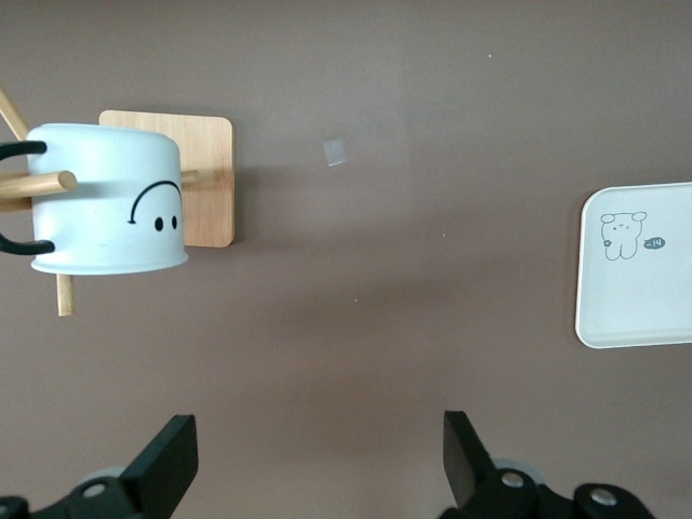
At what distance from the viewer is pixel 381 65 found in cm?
49.7

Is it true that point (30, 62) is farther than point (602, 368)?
No

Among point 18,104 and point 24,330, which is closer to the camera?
point 18,104

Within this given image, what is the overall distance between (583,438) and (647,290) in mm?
233

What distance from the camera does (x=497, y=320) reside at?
1.865 ft

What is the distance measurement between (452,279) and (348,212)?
16.4cm

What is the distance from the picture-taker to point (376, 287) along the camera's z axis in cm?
55.8

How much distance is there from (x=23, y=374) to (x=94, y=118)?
0.373 m

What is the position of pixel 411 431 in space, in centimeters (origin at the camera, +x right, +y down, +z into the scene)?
(9.0, 24.3, 60.5)

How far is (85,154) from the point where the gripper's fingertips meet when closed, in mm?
191

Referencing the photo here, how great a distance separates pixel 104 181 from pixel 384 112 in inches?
14.09

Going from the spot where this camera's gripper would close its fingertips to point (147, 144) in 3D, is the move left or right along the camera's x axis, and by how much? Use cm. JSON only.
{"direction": "left", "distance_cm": 10.7}

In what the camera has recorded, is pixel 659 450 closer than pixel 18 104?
No

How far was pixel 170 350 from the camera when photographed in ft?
1.893

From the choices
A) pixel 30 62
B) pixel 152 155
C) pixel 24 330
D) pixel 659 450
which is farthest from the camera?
pixel 659 450

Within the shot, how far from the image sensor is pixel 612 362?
58.3cm

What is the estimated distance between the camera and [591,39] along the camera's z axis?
491 mm

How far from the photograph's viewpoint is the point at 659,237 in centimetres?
54.3

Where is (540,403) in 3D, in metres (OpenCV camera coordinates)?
(0.273, 0.200, 0.596)

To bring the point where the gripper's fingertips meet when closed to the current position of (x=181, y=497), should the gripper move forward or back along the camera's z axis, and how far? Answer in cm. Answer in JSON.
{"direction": "back", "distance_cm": 3.1}

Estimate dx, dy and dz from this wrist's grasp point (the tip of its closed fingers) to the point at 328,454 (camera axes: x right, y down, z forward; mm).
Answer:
(-21, 218, 449)

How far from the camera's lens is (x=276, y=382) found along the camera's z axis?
58.8 centimetres

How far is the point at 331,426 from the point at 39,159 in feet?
1.630

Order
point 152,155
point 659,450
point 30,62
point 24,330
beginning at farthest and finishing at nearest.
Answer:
point 659,450
point 24,330
point 30,62
point 152,155

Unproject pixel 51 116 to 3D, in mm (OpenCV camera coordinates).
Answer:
(-365, -181, 509)

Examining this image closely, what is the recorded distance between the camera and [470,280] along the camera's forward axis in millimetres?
556

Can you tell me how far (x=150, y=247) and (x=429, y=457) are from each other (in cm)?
52.5
